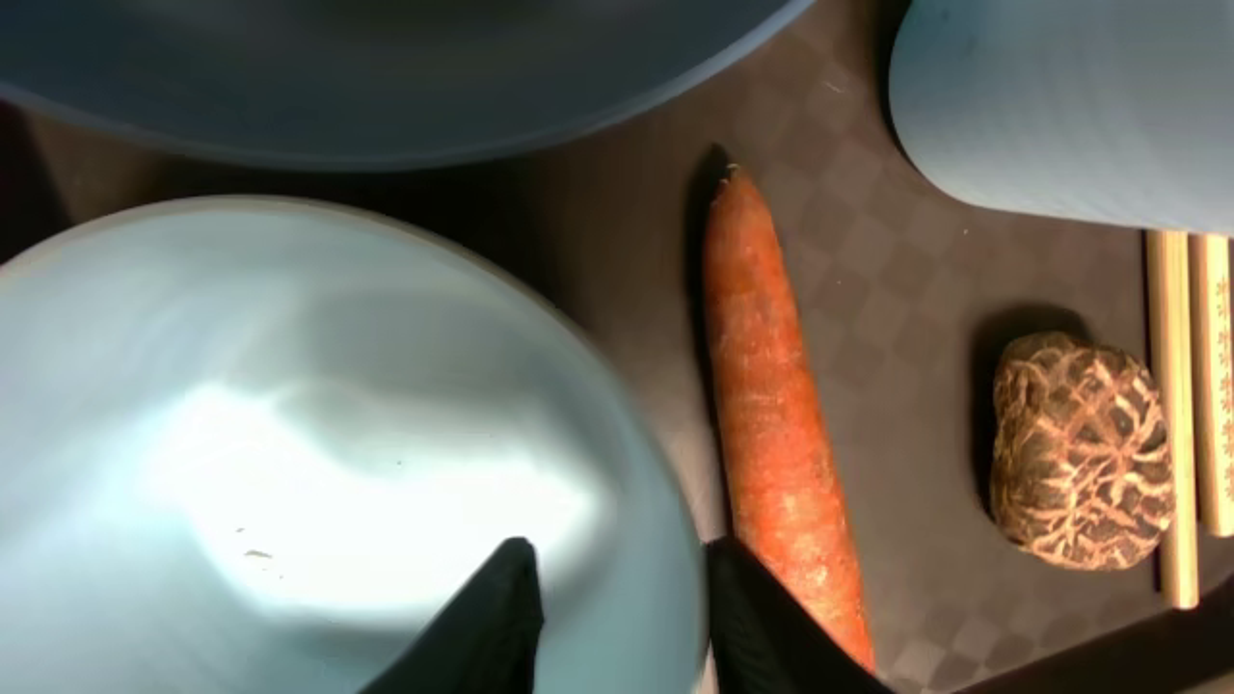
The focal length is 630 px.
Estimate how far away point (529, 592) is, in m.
0.09
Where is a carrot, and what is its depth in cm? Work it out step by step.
Position in the image: (785, 494)
Edge pixels: (721, 437), (821, 414)
Span in pixels = √((821 − 721)² + (437 − 414)²) = 103 px
Actual span ≈ 2.1 cm
Distance = focal length × actual span / span in pixels = 630 × 2.1 / 103 = 12.8 cm
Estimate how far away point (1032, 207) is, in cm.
12.0
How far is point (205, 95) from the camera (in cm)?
9.3
